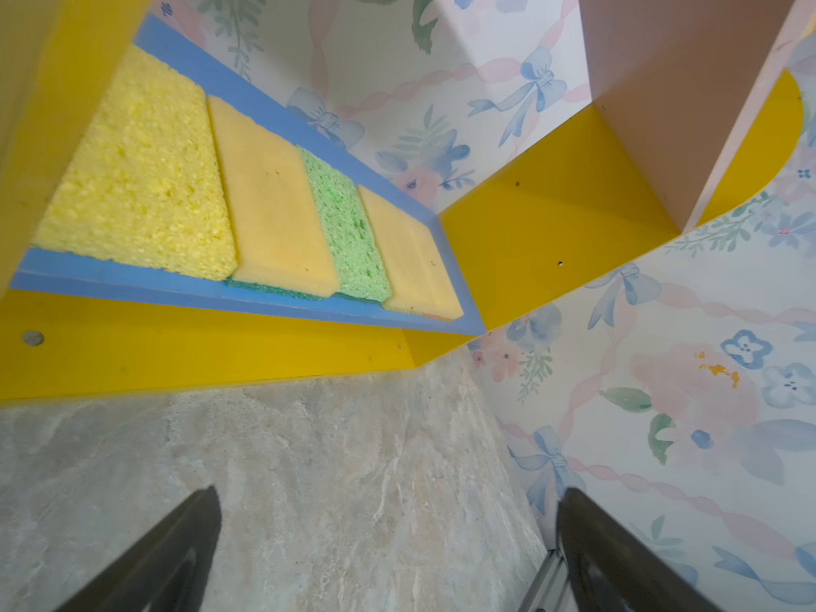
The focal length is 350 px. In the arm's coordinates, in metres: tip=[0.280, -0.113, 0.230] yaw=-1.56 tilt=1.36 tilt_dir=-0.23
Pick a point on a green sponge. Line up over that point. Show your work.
Green sponge: pixel (334, 191)
Where the gripper would land: (87, 606)
Error right in the picture ≈ 0.004 m
Error up in the picture ≈ 0.239 m
Picture right, in the arm's axes = (cos(yaw), sin(yaw)) = (cos(-1.56), sin(-1.56)) = (0.011, -1.000)
Picture up, in the arm's axes = (-sin(yaw), cos(yaw)) = (1.000, 0.011)
Move = error right * picture right + error up * picture up = 0.004 * (0.011, -1.000) + 0.239 * (1.000, 0.011) = (0.239, -0.001) m
Goal = tip + move = (0.280, -0.113) + (0.239, -0.001) = (0.519, -0.114) m
Distance to move = sqrt(0.239^2 + (-0.001)^2) = 0.239 m
Lined up already (within 0.02 m)? 0.239 >= 0.02, so no
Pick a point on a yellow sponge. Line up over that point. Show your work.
Yellow sponge: pixel (411, 257)
Where the gripper would land: (87, 606)
Error right in the picture ≈ 0.105 m
Error up in the picture ≈ 0.252 m
Picture right, in the arm's axes = (cos(yaw), sin(yaw)) = (cos(-1.56), sin(-1.56)) = (0.011, -1.000)
Picture up, in the arm's axes = (-sin(yaw), cos(yaw)) = (1.000, 0.011)
Move = error right * picture right + error up * picture up = 0.105 * (0.011, -1.000) + 0.252 * (1.000, 0.011) = (0.253, -0.102) m
Goal = tip + move = (0.280, -0.113) + (0.253, -0.102) = (0.533, -0.215) m
Distance to move = sqrt(0.253^2 + (-0.102)^2) = 0.273 m
Lined up already (within 0.02 m)? 0.273 >= 0.02, so no
